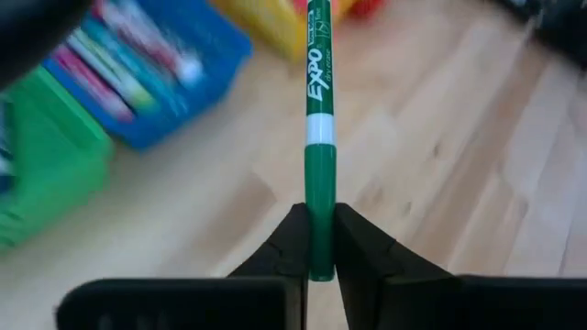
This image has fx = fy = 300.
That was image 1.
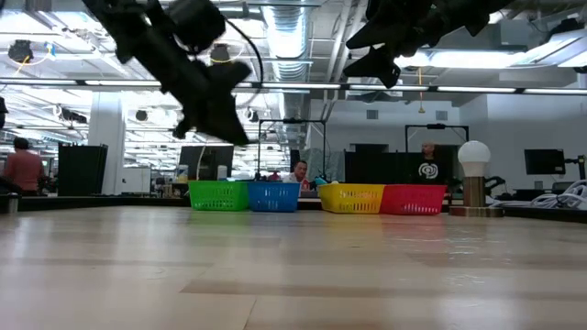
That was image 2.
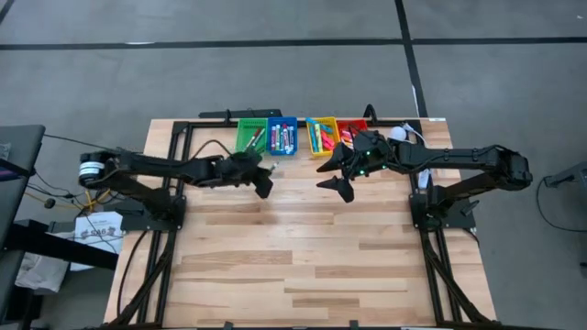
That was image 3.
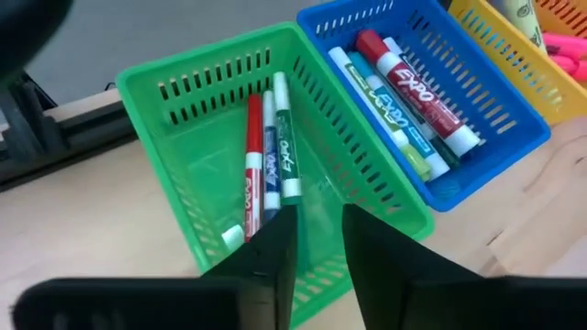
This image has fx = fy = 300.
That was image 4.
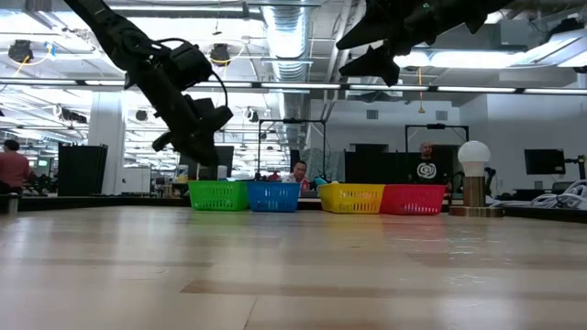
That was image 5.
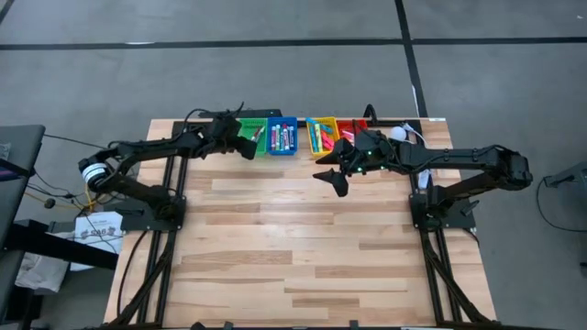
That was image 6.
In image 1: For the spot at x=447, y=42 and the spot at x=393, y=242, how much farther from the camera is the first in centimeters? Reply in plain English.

About 29.7 cm further away.

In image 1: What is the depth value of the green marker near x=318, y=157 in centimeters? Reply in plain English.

Roughly 9.7 cm from the viewpoint.

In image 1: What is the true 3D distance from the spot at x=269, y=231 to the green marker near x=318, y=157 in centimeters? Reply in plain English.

Roughly 12.9 cm in a straight line.

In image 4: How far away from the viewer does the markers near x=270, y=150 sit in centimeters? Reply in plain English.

Roughly 20.1 cm.

